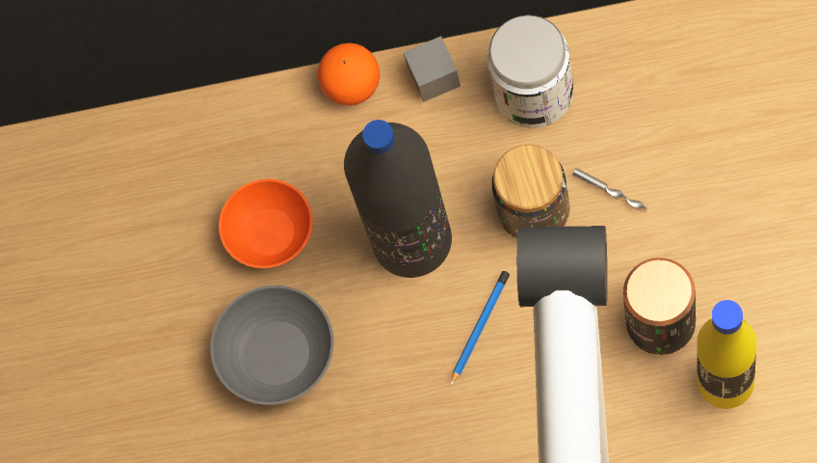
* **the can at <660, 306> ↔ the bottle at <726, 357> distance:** 0.11 m
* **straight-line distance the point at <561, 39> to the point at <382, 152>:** 0.31 m
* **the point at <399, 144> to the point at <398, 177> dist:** 0.04 m
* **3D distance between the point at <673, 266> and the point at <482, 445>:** 0.28 m
